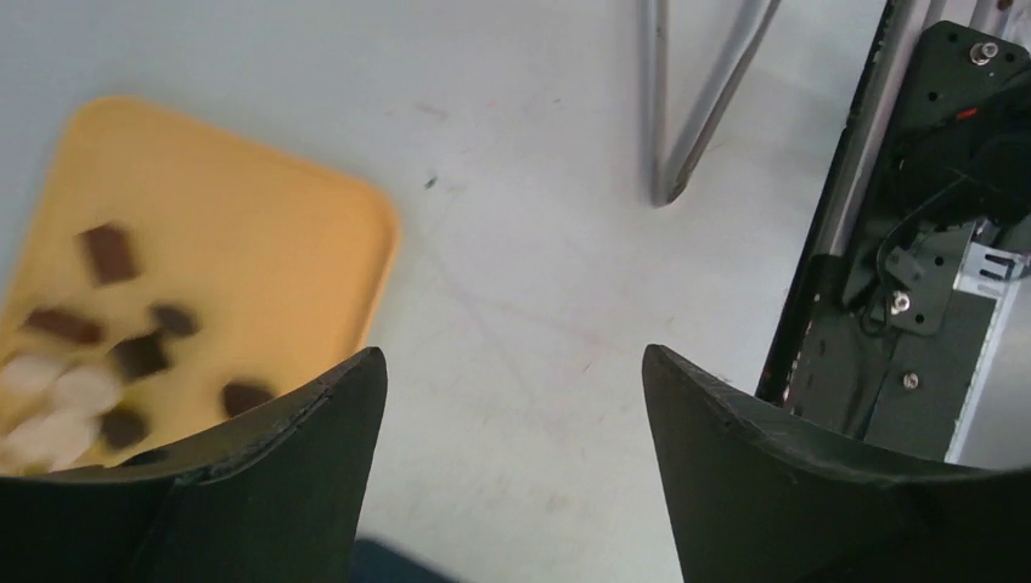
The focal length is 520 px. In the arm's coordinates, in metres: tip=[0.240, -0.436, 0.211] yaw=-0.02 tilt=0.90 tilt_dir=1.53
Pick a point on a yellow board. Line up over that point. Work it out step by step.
Yellow board: at (263, 233)
Spot straight below the gripper: (510, 324)
Offset right in the picture ~ -0.160 m
Offset up in the picture ~ 0.061 m
Picture right, in the arm's axes = (cos(yaw), sin(yaw)) = (cos(-0.02), sin(-0.02)) = (1.000, -0.020)
Picture up, in the arm's axes = (-sin(yaw), cos(yaw)) = (0.020, 1.000)
Move = offset right * picture right + offset up * picture up = -0.160 * (1.000, -0.020) + 0.061 * (0.020, 1.000) = (-0.159, 0.064) m
New position = tip + move = (0.240, -0.436) + (-0.159, 0.064) = (0.081, -0.372) m
Length of the move = sqrt((-0.159)**2 + 0.064**2) = 0.171 m
Lined up to begin with (within 0.02 m)? 0.171 >= 0.02, so no
